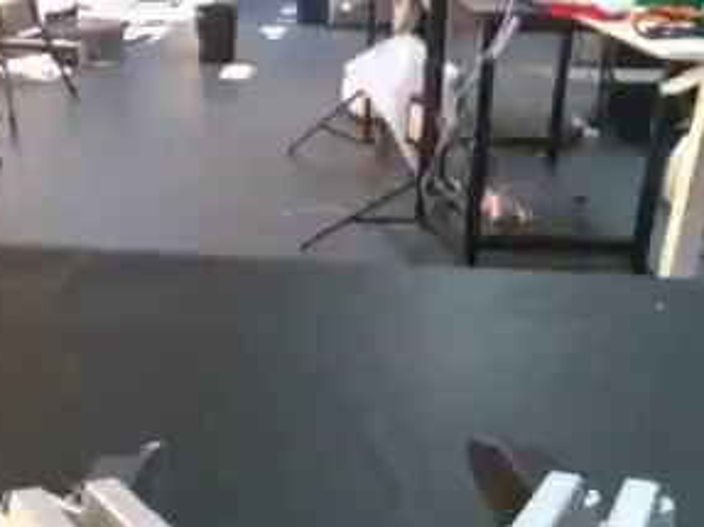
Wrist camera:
I'd like to know the distance between the surface at (305,182) and the surface at (246,113). [m] No need to be exact. Tell me briefly.
Looks like 1.1 metres.
I'd like to know the distance between the surface at (607,212) and the surface at (612,96). [m] No need to be exact. Tell me briefly.
Looks like 1.1 metres.
I'd like to know the distance between the surface at (538,361) and the surface at (261,207). [m] No need to be exact. Tell me briefly.
Looks like 2.5 metres.
the depth at the surface at (305,182) (m)? No need to be exact. Tell me briefly.
About 3.2 metres.
